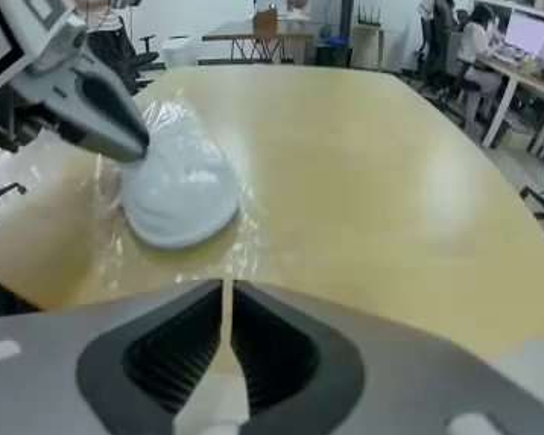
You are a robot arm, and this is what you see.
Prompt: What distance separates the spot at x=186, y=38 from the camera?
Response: ~238.2 centimeters

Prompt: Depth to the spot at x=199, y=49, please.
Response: ~262.0 centimeters

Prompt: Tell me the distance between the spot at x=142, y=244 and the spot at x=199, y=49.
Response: ~355.9 centimeters

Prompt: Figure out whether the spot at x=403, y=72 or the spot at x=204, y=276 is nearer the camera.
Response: The spot at x=204, y=276

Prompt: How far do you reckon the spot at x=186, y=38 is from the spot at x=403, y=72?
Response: ~325.7 centimeters

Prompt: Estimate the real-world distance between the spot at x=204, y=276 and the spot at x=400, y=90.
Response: ~54.7 centimeters

